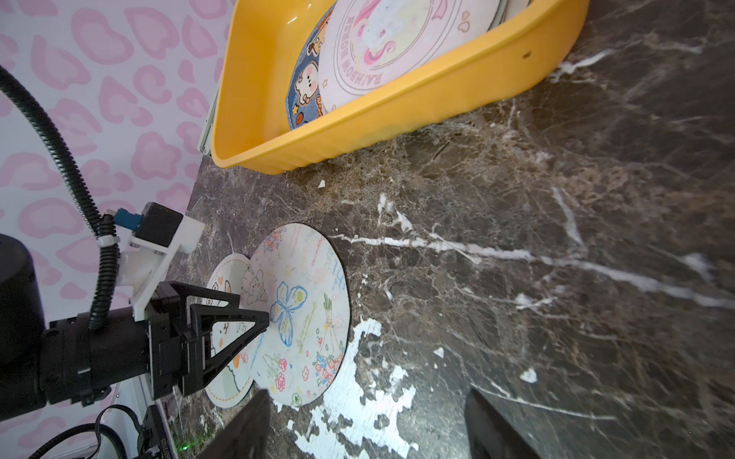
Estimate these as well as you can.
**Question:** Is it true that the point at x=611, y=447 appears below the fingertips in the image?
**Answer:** Yes

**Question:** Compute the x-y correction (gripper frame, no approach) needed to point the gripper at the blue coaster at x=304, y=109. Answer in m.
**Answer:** Left by 0.073 metres, up by 0.071 metres

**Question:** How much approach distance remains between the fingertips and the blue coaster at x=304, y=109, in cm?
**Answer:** 26.9 centimetres

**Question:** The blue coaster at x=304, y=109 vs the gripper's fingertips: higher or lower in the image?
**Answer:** Higher

